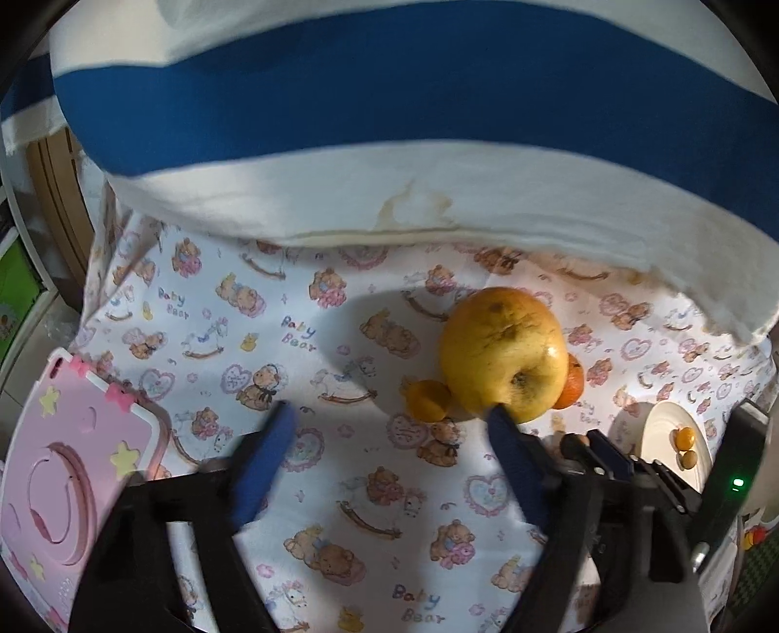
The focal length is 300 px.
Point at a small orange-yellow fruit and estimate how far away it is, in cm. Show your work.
Pixel: (429, 400)
Edges: (405, 404), (452, 398)
Size in the image = sqrt((452 - 405)**2 + (404 - 398)**2) = 47 px
Physical size ~ 3.1 cm
Depth = focal length * physical size / size in the image = 300 * 3.1 / 47 = 19.8 cm
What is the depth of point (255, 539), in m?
0.130
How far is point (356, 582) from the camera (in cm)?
12.5
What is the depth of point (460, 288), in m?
0.218
